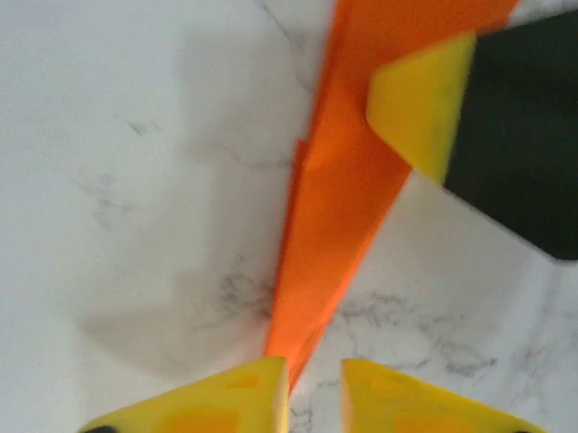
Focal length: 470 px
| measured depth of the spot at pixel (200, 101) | 121 mm |
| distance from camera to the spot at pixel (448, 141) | 110 mm |
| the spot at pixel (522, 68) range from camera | 99 mm |
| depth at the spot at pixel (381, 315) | 154 mm |
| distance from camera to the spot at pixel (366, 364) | 84 mm |
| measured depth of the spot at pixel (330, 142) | 138 mm |
